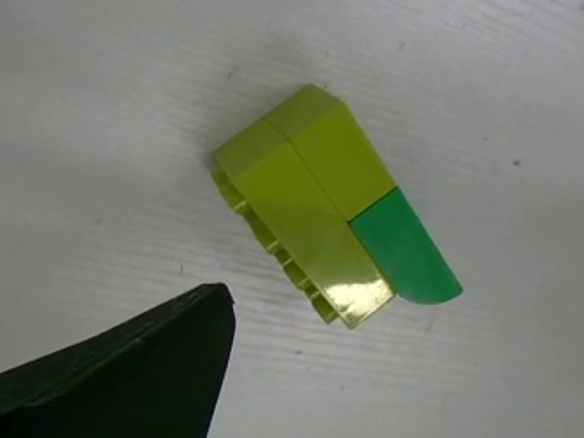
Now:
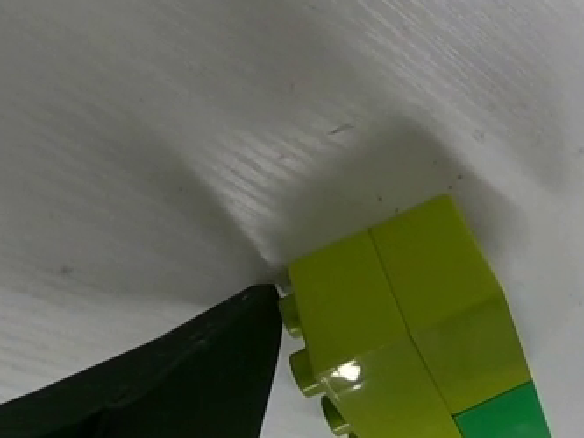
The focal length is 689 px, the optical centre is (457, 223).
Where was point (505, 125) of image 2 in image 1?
[340, 39]
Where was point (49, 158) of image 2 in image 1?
[69, 136]
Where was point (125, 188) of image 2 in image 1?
[118, 146]
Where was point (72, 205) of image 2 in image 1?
[91, 166]
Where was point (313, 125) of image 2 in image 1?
[215, 73]
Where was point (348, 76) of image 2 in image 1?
[223, 34]
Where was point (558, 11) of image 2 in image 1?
out of view
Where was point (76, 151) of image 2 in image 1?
[82, 128]
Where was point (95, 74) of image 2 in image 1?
[78, 75]
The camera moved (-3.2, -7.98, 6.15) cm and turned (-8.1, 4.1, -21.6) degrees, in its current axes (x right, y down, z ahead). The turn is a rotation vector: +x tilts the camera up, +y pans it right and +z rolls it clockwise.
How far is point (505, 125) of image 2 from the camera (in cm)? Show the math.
Match in image 1: (340, 39)
Lens distortion: small
With the camera's turn undone = (340, 39) rotated by (8.1, -4.1, 21.6) degrees = (382, -113)
Shift in y = -113 − 125 = -238 px
Pixels from centre = -113 − 223 = -336 px
Depth = (focal length × move down − pixels from centre × move ahead) ÷ shift = (689 × (-7.98) − (-336) × 6.15) ÷ (-238) = (-5498.22 − (-2066.4)) ÷ (-238) = -3431.82 ÷ (-238) = 14.4 cm
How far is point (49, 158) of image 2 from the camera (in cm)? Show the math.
Match in image 1: (69, 136)
Lens distortion: small
With the camera's turn undone = (69, 136) rotated by (8.1, -4.1, 21.6) degrees = (68, -130)
Shift in y = -130 − 158 = -288 px
Pixels from centre = -130 − 223 = -353 px
Depth = (focal length × move down − pixels from centre × move ahead) ÷ shift = (689 × (-7.98) − (-353) × 6.15) ÷ (-288) = (-5498.22 − (-2170.95)) ÷ (-288) = -3327.27 ÷ (-288) = 11.6 cm
